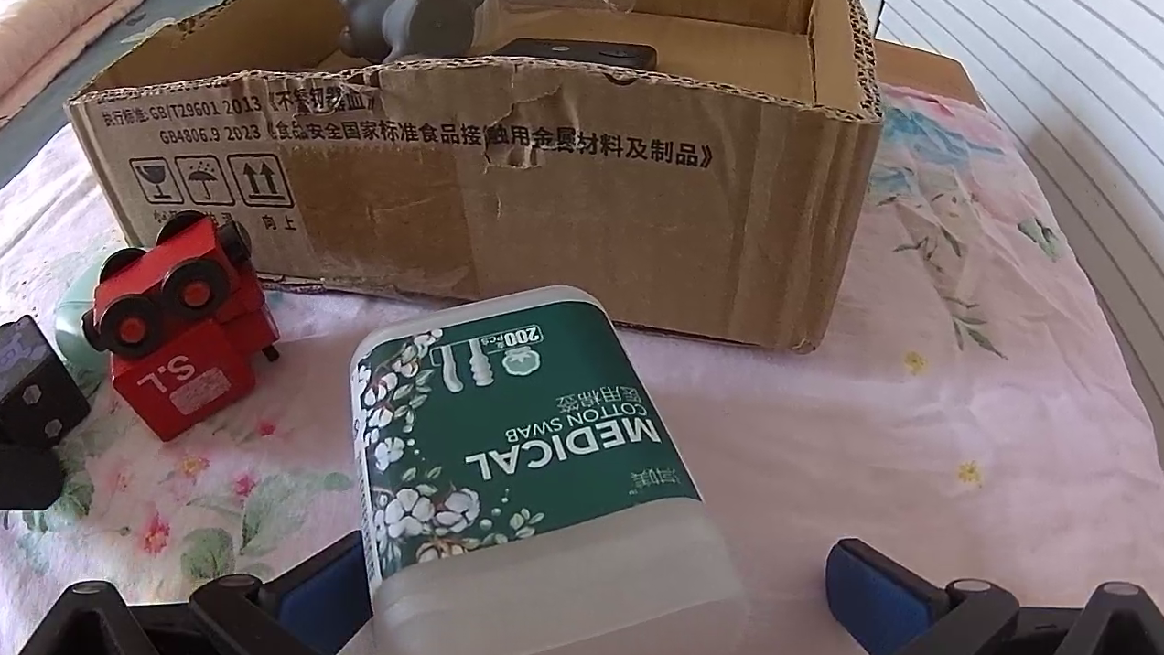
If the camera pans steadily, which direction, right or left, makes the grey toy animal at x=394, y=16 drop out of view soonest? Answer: right
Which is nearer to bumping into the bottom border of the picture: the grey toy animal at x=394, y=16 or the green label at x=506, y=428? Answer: the green label
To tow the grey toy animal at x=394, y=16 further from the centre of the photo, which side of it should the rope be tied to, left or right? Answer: left
